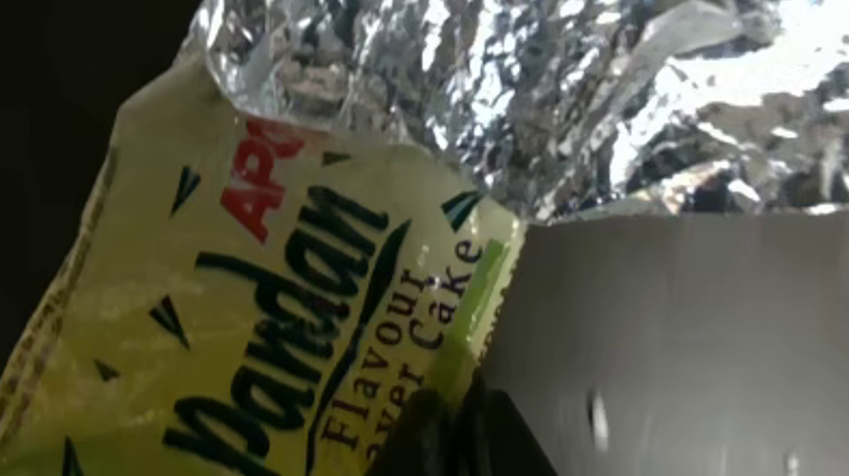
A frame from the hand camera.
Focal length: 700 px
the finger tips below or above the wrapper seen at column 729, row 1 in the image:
below
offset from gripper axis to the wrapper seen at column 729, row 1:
0.036 m right, 0.053 m up
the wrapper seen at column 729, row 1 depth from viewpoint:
0.092 m
